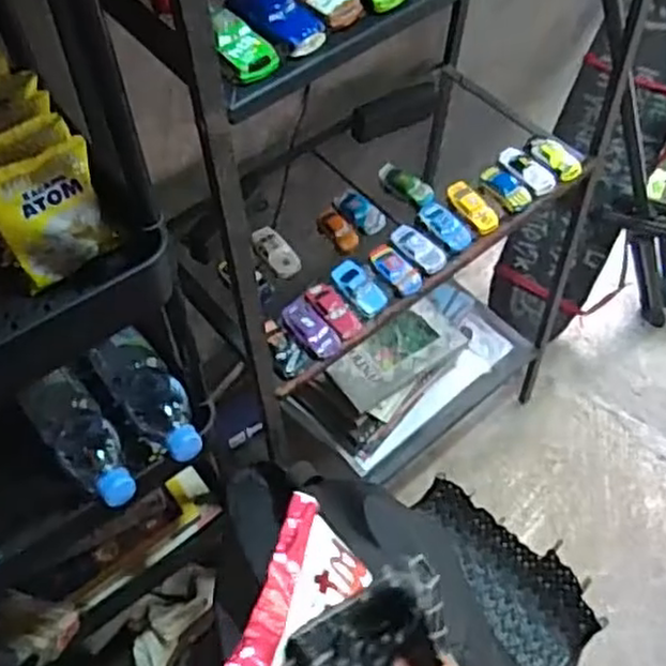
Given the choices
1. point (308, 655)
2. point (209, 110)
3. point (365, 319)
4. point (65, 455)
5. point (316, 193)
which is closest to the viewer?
point (308, 655)

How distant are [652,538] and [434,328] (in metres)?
0.58

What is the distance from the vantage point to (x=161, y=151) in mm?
915

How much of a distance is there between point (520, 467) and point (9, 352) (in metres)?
1.03

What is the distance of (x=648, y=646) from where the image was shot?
4.349 ft

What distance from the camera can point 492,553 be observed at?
3.122 ft

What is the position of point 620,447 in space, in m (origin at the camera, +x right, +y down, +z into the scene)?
(0.563, 0.221, 1.481)

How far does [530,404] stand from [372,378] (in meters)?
0.47

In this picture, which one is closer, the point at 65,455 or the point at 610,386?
the point at 65,455

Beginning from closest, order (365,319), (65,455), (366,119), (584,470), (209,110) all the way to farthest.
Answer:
(209,110), (65,455), (365,319), (366,119), (584,470)

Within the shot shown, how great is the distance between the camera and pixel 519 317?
1.62m

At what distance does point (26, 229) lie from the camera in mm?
557

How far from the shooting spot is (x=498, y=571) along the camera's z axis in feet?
3.10

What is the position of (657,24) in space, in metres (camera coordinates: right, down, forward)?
(0.600, -0.571, 1.339)

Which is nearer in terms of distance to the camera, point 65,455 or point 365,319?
point 65,455

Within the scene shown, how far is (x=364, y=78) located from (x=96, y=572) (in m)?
0.79

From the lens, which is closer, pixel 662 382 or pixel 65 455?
pixel 65 455

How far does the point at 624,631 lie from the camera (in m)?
1.33

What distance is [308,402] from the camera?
1.25 metres

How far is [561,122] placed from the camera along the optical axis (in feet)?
4.79

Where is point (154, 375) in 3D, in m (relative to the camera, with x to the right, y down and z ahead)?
(-0.196, 0.046, 0.800)

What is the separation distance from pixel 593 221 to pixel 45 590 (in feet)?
4.00

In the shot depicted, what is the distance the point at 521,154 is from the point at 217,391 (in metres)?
0.61
